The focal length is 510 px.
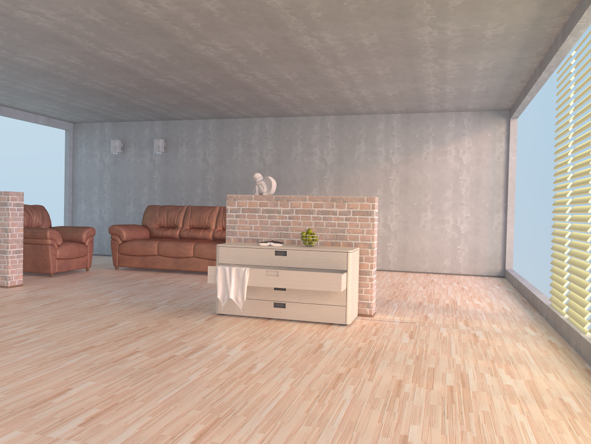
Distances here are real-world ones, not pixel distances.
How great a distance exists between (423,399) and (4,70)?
5.92 meters

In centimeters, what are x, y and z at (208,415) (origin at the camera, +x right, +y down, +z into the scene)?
(-39, 86, 227)

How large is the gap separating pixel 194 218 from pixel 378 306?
12.4ft

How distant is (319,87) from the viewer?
21.0 ft

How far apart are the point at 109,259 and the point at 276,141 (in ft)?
11.7

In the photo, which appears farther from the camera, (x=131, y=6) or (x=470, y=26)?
(x=470, y=26)

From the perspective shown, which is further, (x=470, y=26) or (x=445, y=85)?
(x=445, y=85)

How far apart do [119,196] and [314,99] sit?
4.38m

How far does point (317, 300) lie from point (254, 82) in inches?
127

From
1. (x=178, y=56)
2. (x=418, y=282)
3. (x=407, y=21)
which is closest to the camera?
(x=407, y=21)

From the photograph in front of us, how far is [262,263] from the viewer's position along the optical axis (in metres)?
4.29

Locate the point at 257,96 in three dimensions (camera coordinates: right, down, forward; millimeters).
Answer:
(-525, -1716, 6997)

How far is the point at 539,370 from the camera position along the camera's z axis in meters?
3.06

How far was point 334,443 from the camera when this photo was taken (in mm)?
2028

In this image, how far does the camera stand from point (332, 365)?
3.06m

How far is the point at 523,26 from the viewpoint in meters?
4.19

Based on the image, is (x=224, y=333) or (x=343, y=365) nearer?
(x=343, y=365)

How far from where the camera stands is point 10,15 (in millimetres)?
4214

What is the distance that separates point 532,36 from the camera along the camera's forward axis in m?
4.42

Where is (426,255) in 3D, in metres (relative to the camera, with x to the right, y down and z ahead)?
(2.03, 0.51, 7.91)

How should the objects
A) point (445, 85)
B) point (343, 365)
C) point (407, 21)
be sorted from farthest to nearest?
point (445, 85), point (407, 21), point (343, 365)

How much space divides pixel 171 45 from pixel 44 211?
3.71m

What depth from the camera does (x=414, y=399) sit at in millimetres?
2535
